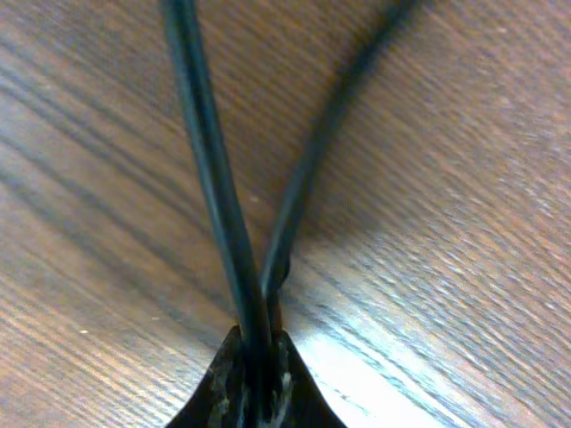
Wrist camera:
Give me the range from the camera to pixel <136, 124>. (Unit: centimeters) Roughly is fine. 9 cm
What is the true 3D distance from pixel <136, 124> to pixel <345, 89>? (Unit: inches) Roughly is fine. 2 in
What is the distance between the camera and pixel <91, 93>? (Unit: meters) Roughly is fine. 0.09 m
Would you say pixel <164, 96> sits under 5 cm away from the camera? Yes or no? no
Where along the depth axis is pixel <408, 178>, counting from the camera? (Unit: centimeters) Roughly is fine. 10 cm
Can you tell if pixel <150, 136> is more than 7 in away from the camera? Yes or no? no
